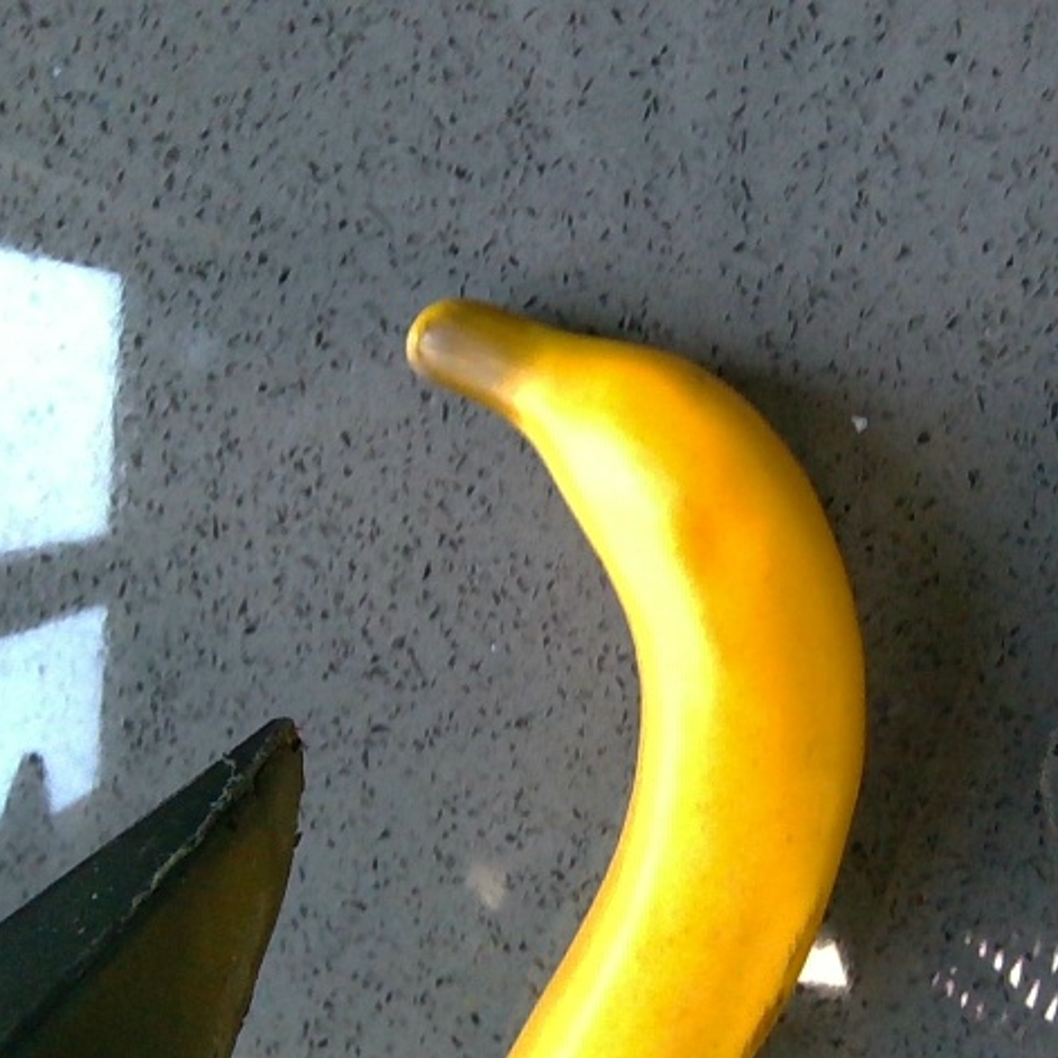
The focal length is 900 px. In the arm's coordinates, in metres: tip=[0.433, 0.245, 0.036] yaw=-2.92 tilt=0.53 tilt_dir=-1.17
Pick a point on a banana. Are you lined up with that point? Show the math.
Banana: pixel (697, 511)
Going straight down, the gripper lands at: (676, 685)
Error right in the image ≈ 0.002 m
Error up in the image ≈ 0.029 m
Image right, in the arm's axes = (cos(yaw), sin(yaw)) = (cos(-2.92), sin(-2.92)) = (-0.976, -0.220)
Image up, in the arm's axes = (-sin(yaw), cos(yaw)) = (0.220, -0.976)
Move = error right * image right + error up * image up = 0.002 * (-0.976, -0.220) + 0.029 * (0.220, -0.976) = (0.004, -0.029) m
Target = tip + move = (0.433, 0.245) + (0.004, -0.029) = (0.437, 0.216) m
Distance to move = sqrt(0.004^2 + (-0.029)^2) = 0.029 m
Lined up (within 0.02 m)? 0.029 >= 0.02, so no
